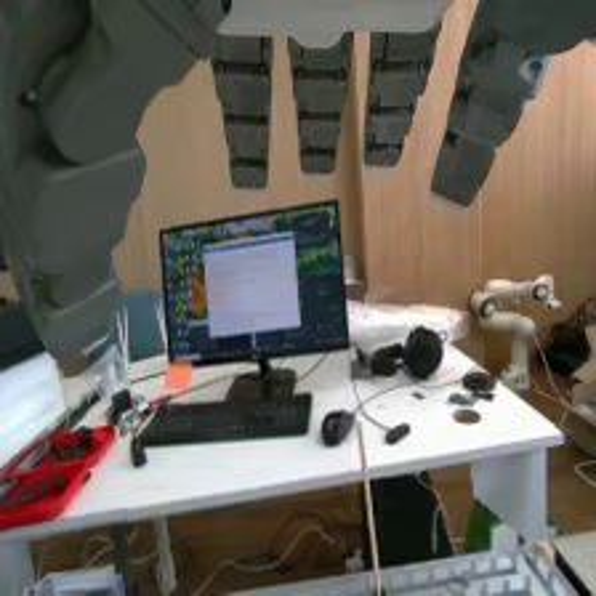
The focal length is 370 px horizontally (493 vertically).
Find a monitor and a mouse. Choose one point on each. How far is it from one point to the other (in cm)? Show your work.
Monitor: pixel (254, 283), depth: about 108.1 cm
Mouse: pixel (339, 427), depth: about 81.9 cm
Offset across the image: about 33.7 cm
Depth offset = 108.1 - 81.9 = 26.2 cm
Total distance = sqrt(offset across the image^2 + depth offset^2) = sqrt(33.7^2 + 26.2^2) = 42.7 cm
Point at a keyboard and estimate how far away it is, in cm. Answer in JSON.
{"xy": [227, 421], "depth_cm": 93.7}
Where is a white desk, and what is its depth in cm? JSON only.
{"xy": [286, 458], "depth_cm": 79.0}
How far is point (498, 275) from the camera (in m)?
2.699
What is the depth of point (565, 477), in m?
1.796
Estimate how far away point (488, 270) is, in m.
2.688
